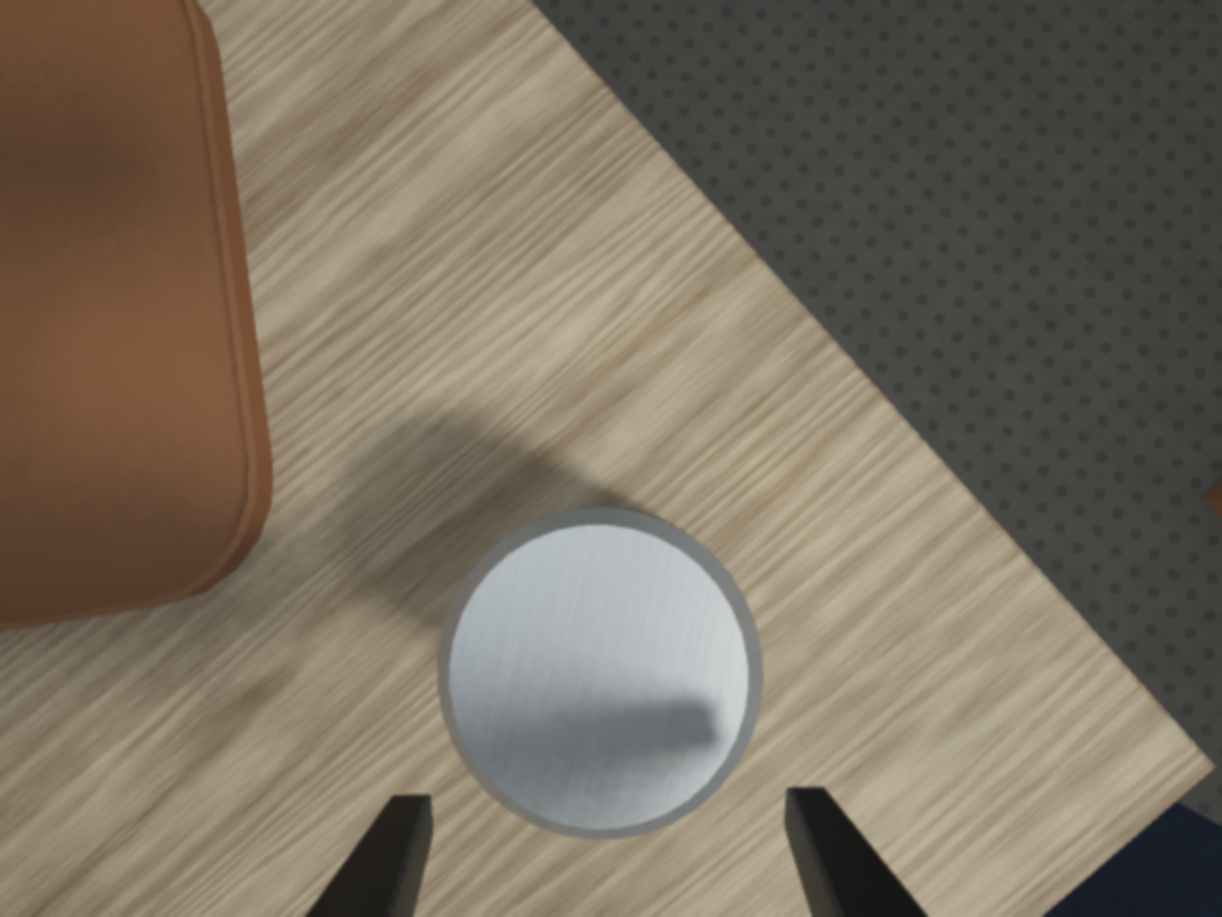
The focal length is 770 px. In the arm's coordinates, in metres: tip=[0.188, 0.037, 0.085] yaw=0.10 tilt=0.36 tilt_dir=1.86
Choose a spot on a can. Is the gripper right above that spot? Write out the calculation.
Can: at (600, 673)
Where the gripper would land: (616, 758)
Gap right in the image ≈ -0.003 m
Gap up in the image ≈ 0.018 m
Image right, in the arm's axes = (cos(yaw), sin(yaw)) = (cos(0.10), sin(0.10)) = (0.995, 0.100)
Image up, in the arm's axes = (-sin(yaw), cos(yaw)) = (-0.100, 0.995)
Move = gap right × image right + gap up × image up = -0.003 × (0.995, 0.100) + 0.018 × (-0.100, 0.995) = (-0.005, 0.018) m
Target = tip + move = (0.188, 0.037) + (-0.005, 0.018) = (0.183, 0.055) m
Distance to move = √((-0.005)² + 0.018²) = 0.019 m
Lined up (within 0.02 m)? 0.019 < 0.02, so yes
